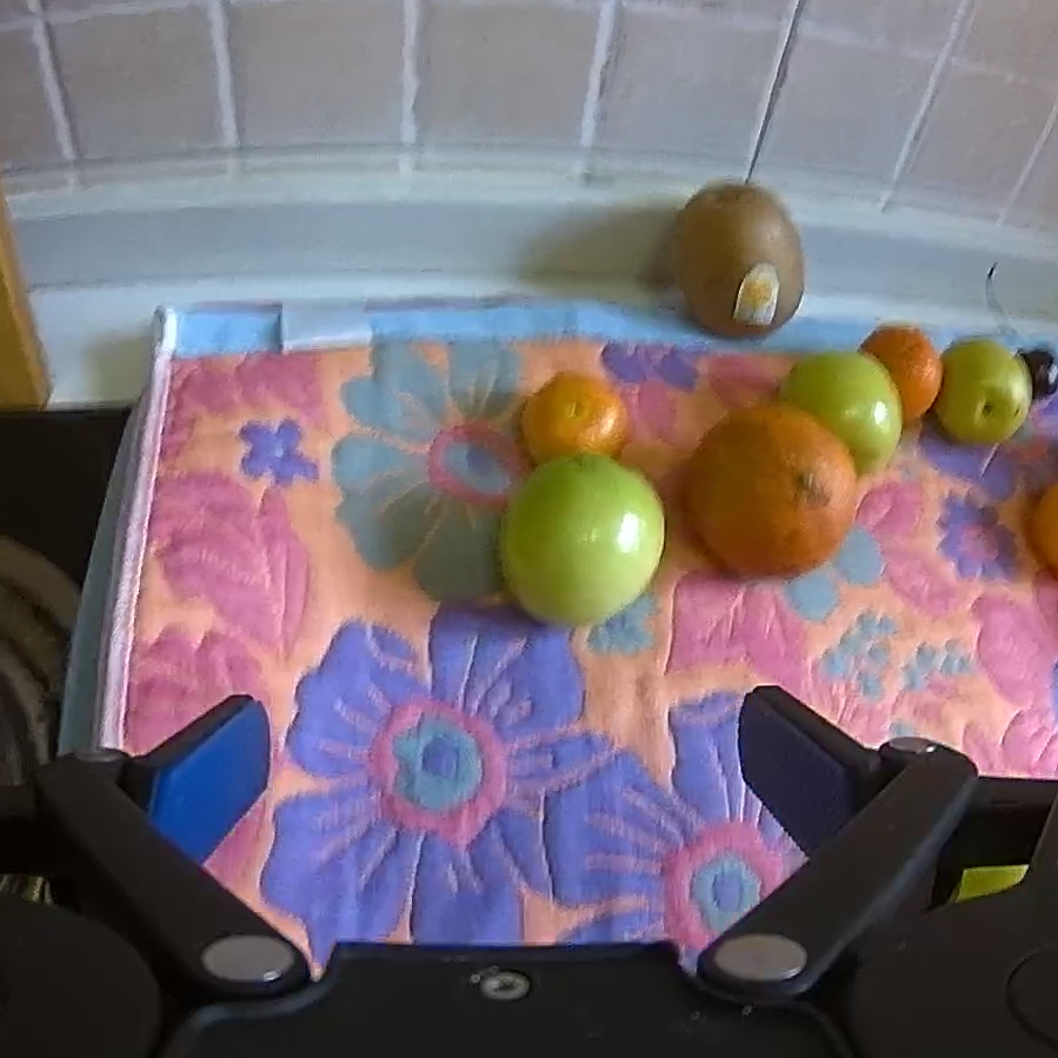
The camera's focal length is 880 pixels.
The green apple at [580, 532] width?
Around 5.1 centimeters.

